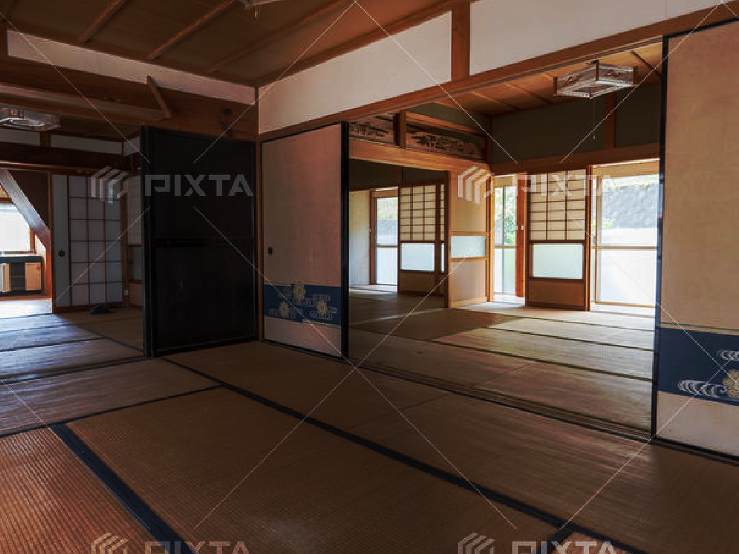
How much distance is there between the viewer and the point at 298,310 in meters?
4.39

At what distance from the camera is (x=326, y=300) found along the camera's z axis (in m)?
4.15

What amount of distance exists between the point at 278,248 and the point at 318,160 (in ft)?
2.89

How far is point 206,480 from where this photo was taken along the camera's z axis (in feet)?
6.35

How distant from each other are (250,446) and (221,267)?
2436 mm

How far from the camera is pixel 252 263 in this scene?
4.69 m

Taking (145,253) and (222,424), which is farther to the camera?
(145,253)

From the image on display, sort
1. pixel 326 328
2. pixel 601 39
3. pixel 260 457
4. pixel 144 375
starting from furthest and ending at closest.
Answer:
pixel 326 328 > pixel 144 375 > pixel 601 39 > pixel 260 457

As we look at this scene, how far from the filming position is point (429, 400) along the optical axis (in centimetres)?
307

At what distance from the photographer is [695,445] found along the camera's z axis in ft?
8.24

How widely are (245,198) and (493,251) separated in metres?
4.64

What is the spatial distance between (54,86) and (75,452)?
2572 millimetres

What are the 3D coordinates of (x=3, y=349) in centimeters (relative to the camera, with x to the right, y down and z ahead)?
(-309, 62, 407)

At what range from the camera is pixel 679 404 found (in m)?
2.57

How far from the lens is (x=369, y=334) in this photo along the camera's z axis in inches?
204

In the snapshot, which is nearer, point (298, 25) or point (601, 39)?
point (601, 39)

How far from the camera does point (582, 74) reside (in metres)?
4.59

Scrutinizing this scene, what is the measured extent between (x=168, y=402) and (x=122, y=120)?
226 cm

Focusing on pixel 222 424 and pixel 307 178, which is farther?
pixel 307 178

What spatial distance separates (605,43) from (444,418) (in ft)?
6.51

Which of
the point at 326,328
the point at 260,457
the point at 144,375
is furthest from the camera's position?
the point at 326,328

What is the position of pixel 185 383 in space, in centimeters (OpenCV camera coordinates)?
(-118, 68, 323)

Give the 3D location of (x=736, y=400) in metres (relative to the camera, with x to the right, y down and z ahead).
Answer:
(1.49, 0.51, 2.43)
